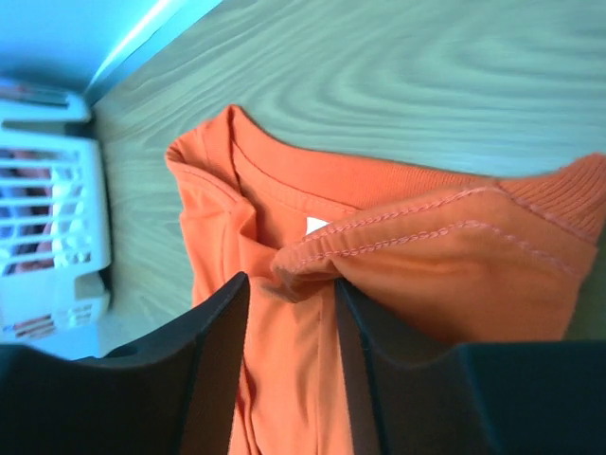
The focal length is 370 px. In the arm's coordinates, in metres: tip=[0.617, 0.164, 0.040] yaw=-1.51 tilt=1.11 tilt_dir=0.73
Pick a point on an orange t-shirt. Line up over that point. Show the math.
Orange t-shirt: at (476, 258)
Where the gripper would land: (291, 278)
Gap right in the picture ≈ 0.071 m
Gap up in the picture ≈ 0.016 m
Picture right, in the arm's axes = (cos(yaw), sin(yaw)) = (cos(-1.51), sin(-1.51)) = (0.061, -0.998)
Picture up, in the arm's axes = (-sin(yaw), cos(yaw)) = (0.998, 0.061)
Move = gap right × picture right + gap up × picture up = 0.071 × (0.061, -0.998) + 0.016 × (0.998, 0.061) = (0.020, -0.070) m
Goal = tip + move = (0.617, 0.164) + (0.020, -0.070) = (0.637, 0.094) m
Distance to move = √(0.020² + (-0.070)²) = 0.073 m
Lined up before the move (within 0.02 m)? 0.073 ≥ 0.02, so no
